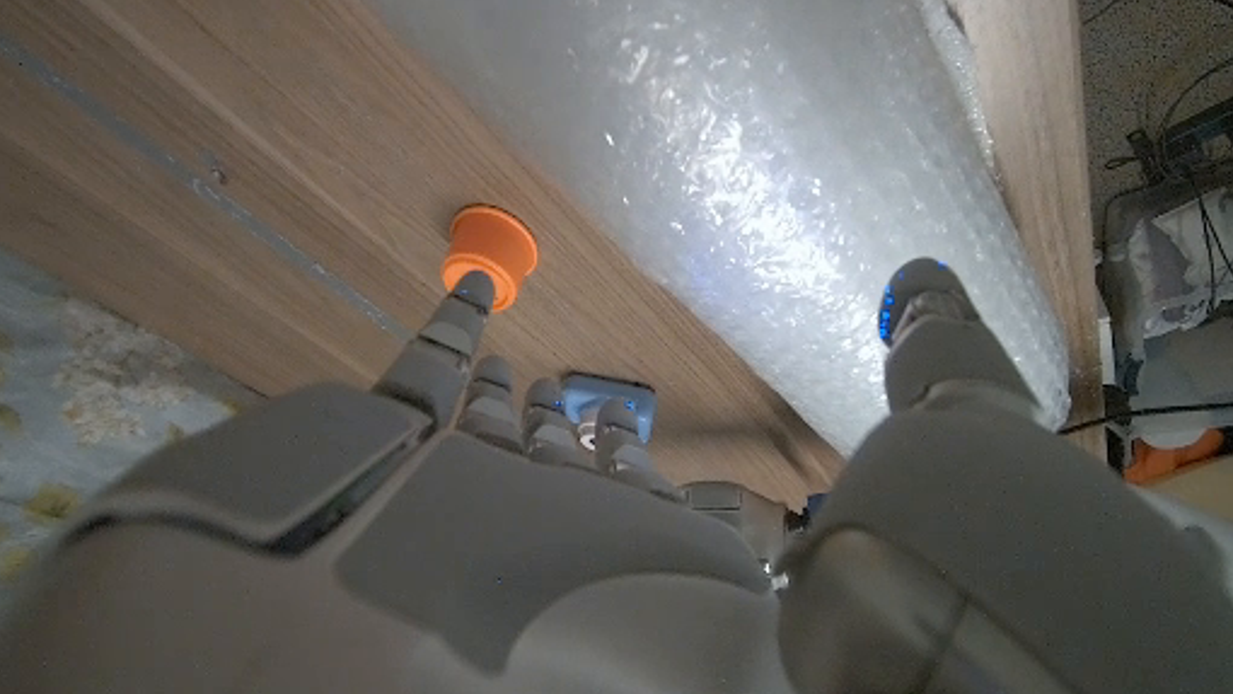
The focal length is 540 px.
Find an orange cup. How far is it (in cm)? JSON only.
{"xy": [491, 247], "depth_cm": 32.9}
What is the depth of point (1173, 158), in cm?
119.6
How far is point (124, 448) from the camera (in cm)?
49.1
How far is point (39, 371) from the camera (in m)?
0.46
